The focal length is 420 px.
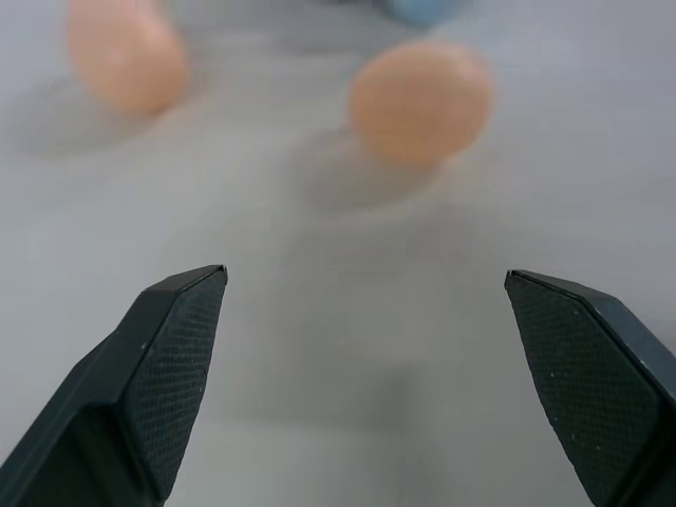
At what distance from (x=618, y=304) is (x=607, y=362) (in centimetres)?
1.4

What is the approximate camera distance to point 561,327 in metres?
0.078

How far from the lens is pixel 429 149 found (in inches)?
5.91

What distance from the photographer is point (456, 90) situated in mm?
137

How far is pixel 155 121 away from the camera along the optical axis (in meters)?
0.176

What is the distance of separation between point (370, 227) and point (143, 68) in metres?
0.111

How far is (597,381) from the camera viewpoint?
6.8 centimetres

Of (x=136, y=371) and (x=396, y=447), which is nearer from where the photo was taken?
(x=136, y=371)

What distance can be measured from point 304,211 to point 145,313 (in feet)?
0.272

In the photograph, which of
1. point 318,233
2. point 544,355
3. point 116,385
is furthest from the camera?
point 318,233

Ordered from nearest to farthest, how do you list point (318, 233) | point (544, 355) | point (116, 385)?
point (116, 385) < point (544, 355) < point (318, 233)

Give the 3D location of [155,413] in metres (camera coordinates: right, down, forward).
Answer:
(-0.028, 0.025, 0.064)

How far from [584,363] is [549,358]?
0.037 ft

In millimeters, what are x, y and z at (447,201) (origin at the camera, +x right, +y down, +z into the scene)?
(38, -19, 145)

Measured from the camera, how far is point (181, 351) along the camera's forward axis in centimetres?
7.3

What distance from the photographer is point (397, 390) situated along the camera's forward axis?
10.5 cm

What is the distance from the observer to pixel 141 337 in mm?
64

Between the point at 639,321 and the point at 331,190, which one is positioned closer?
the point at 639,321

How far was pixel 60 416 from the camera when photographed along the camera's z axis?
0.055 metres

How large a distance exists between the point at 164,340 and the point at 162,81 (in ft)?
0.461

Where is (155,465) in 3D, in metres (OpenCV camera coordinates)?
(-0.028, 0.033, 0.064)

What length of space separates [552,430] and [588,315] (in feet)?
0.110

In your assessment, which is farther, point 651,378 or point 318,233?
point 318,233
